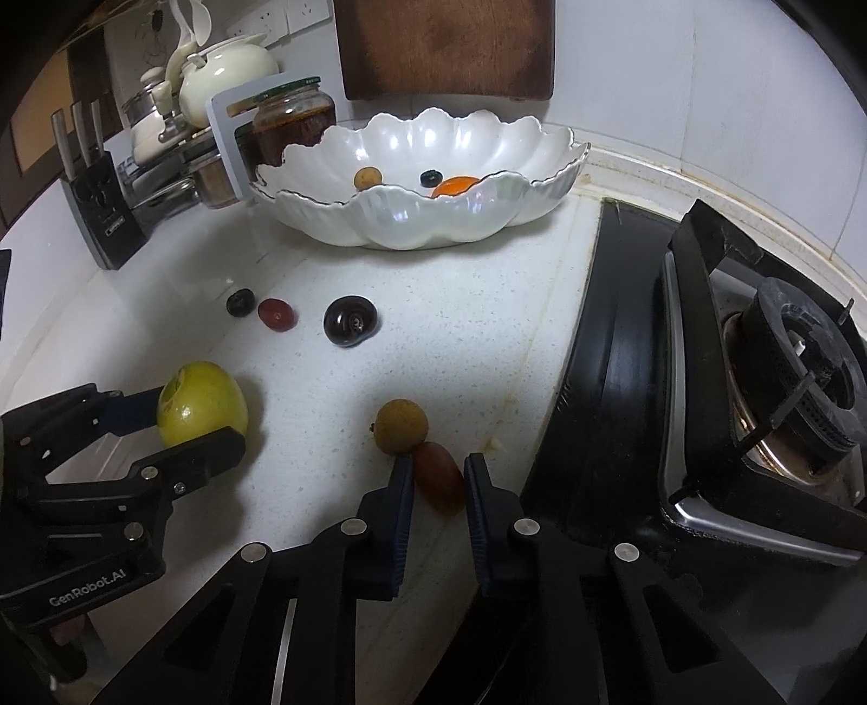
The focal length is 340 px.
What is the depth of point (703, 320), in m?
0.116
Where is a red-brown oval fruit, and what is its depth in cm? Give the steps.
Location: (438, 475)
Opposite edges: (421, 443), (456, 513)
Apparent size = √((456 - 421)² + (513 - 443)²) = 78 px
Real size ≈ 3.0 cm
Distance = focal length · real size / apparent size = 340 · 3.0 / 78 = 13.1 cm
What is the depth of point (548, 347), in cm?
16.9
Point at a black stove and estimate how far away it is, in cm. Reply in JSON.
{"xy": [705, 436], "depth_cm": 8.9}
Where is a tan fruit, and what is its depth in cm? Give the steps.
Location: (399, 429)
Opposite edges: (376, 443), (421, 409)
Apparent size = √((421 - 376)² + (443 - 409)²) = 56 px
Real size ≈ 2.3 cm
Distance = focal length · real size / apparent size = 340 · 2.3 / 56 = 14.0 cm
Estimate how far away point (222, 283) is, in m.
0.242
